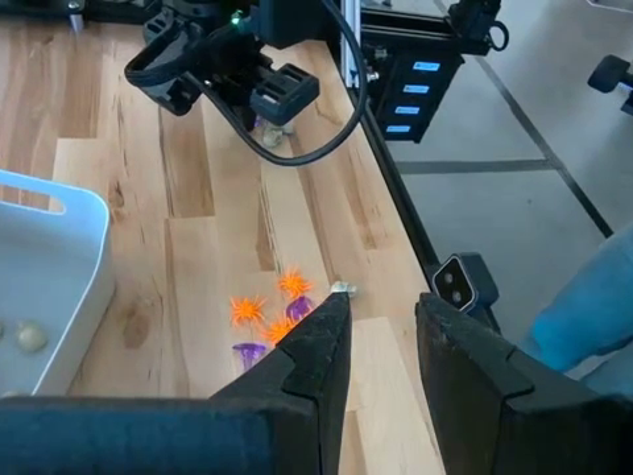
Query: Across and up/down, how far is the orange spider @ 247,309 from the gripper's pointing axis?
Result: It's 92 millimetres left and 114 millimetres down.
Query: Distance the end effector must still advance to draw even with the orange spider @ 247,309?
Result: Close to 208 millimetres.
